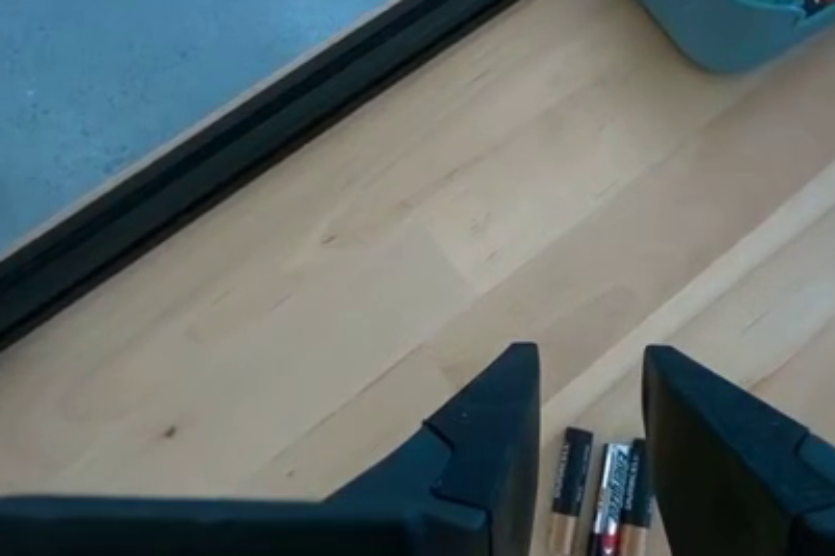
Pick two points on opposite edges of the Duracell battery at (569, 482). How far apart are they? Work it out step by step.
Real size ≈ 4.3 cm
Opposite edges: (556, 554), (580, 429)
Size in pixels = sqrt((580 - 556)^2 + (554 - 429)^2) = 127 px
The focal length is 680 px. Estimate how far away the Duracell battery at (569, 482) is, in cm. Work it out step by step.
Depth = focal length * real size / size in pixels = 680 * 4.3 / 127 = 23.0 cm
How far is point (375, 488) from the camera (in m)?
0.06
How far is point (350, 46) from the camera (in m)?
0.28
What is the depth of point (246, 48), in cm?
125.0
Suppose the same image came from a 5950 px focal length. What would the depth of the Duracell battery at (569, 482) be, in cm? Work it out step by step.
Depth = focal length * real size / size in pixels = 5950 * 4.3 / 127 = 201.5 cm
